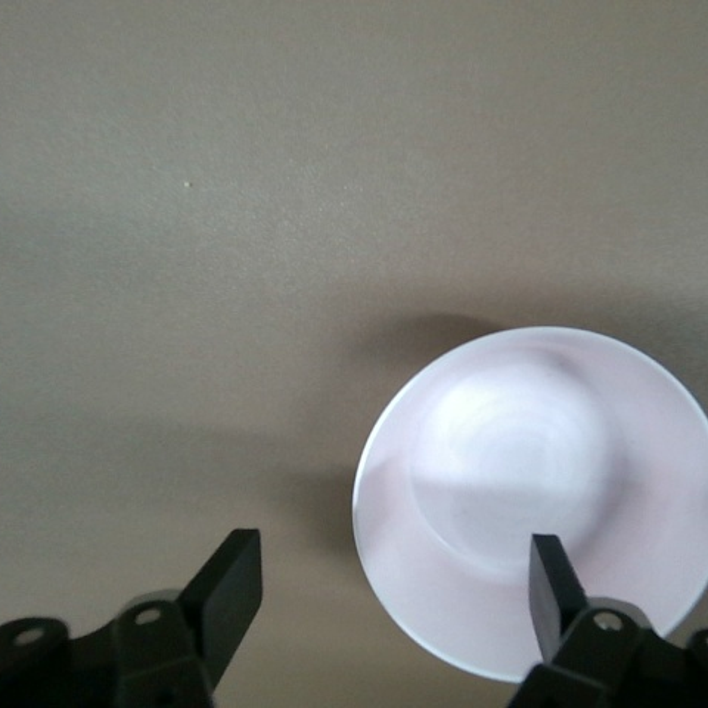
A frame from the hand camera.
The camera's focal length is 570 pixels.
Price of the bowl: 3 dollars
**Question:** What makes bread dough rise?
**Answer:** Yeast.

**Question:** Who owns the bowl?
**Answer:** Can't tell from the photo.

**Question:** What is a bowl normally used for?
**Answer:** A bowl is normally used for holding or serving food.

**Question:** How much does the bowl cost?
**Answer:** The bowl costs 3 dollars.

**Question:** How big is the sideways gap from the hand to the pink bowl near x=545, y=487, and which way in mm? Tell me briefly.
**Answer:** About 55 millimeters to the right.

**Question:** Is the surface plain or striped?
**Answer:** Plain.

